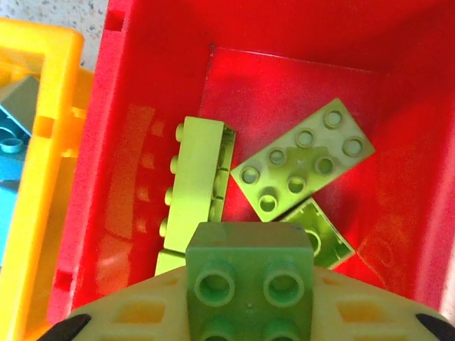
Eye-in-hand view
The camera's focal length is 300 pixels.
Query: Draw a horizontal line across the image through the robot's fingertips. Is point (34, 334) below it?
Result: yes
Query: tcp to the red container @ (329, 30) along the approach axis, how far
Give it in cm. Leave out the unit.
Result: 6.7
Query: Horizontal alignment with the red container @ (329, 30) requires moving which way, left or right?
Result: right
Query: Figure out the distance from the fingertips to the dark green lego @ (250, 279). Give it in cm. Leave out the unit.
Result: 2.3
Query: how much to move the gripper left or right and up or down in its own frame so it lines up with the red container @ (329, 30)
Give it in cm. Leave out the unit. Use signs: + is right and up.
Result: [3.3, 7.0]
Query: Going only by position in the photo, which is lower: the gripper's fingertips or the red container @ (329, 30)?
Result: the gripper's fingertips
